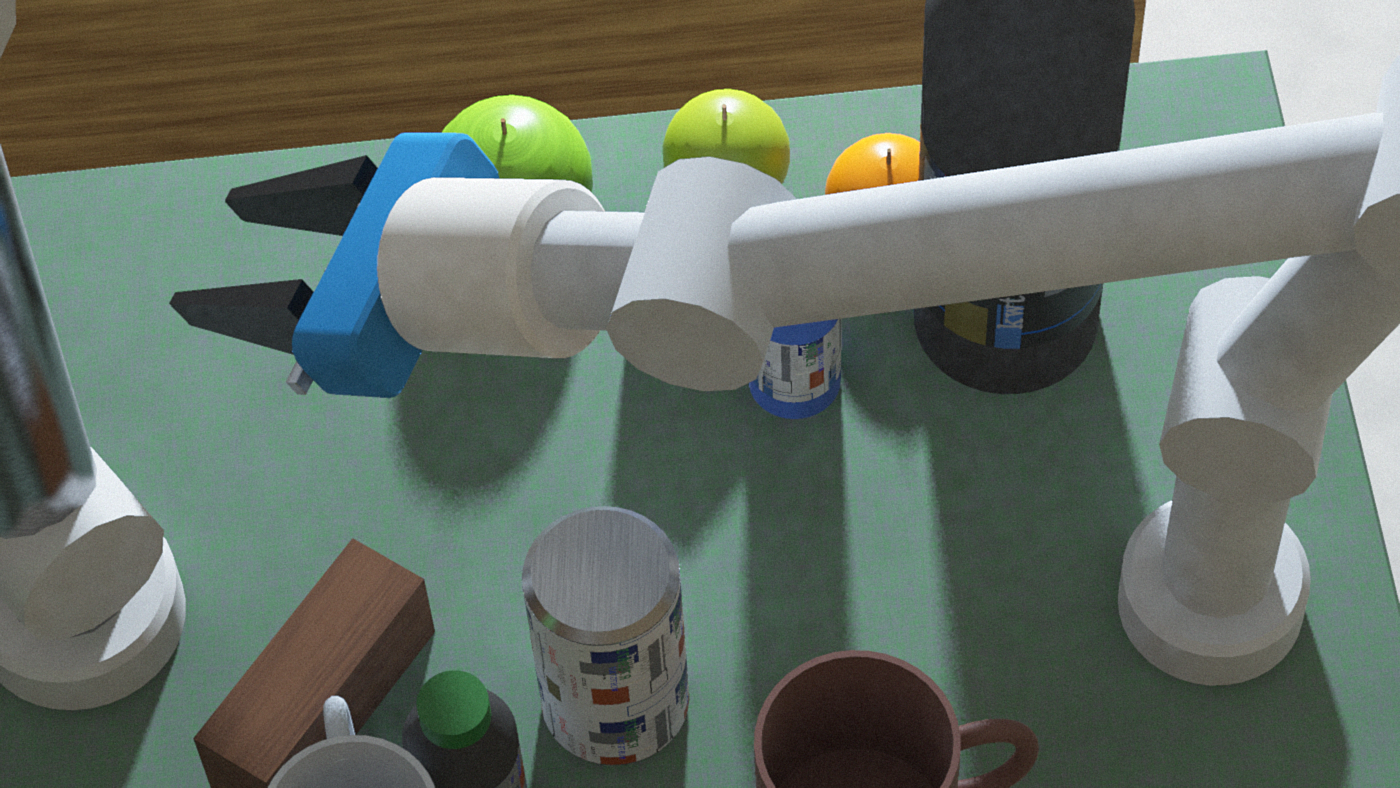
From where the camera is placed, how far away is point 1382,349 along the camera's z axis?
8.405 ft

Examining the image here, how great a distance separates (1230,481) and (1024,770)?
0.541 ft

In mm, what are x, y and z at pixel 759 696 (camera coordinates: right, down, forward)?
(27, 135, 1536)

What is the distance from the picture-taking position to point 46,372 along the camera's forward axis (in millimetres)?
1370

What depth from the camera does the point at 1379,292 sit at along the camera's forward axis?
127.4 centimetres

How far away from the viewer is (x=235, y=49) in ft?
6.80

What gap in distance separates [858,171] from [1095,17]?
0.764 feet

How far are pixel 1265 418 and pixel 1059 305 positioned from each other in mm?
221

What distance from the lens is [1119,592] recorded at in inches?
60.74

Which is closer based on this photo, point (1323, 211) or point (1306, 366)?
point (1323, 211)

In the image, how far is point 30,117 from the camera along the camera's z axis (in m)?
2.11

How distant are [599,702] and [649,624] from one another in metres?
0.06

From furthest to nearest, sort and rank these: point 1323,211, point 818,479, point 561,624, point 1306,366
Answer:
point 818,479 → point 561,624 → point 1306,366 → point 1323,211

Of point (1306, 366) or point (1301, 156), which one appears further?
point (1306, 366)

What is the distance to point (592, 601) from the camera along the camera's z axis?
56.10 inches

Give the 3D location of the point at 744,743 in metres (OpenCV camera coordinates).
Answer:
(0.020, 0.155, 1.523)

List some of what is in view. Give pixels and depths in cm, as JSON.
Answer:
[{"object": "mug", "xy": [874, 730], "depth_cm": 149.8}, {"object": "bottle", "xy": [464, 734], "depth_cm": 141.9}]

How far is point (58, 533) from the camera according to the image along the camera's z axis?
56.78 inches
